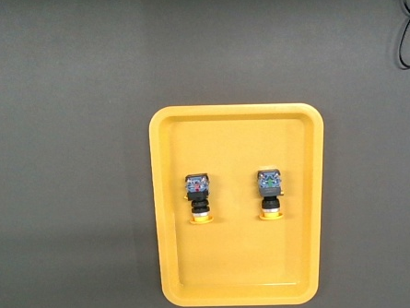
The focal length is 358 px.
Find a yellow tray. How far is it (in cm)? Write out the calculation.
Location: (238, 265)
Edges: (236, 104), (238, 305)
Size in pixels = sqrt((238 - 236)^2 + (305 - 104)^2) = 201 px
True size ≈ 33.2 cm
Distance = focal length * true size / size in pixels = 358 * 33.2 / 201 = 59.1 cm
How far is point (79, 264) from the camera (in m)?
0.63
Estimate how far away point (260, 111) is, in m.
0.54
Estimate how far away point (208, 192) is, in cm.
58.9
